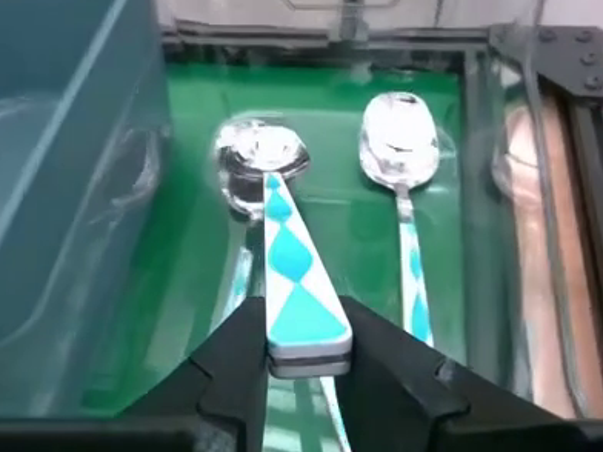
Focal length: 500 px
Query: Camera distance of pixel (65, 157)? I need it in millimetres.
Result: 163 mm
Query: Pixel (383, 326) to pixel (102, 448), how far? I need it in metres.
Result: 0.063 m
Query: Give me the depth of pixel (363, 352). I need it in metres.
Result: 0.083 m
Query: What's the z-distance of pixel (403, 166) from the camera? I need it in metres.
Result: 0.270 m
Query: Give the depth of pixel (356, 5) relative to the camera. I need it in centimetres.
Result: 30.5 cm
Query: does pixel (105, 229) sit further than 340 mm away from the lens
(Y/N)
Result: N
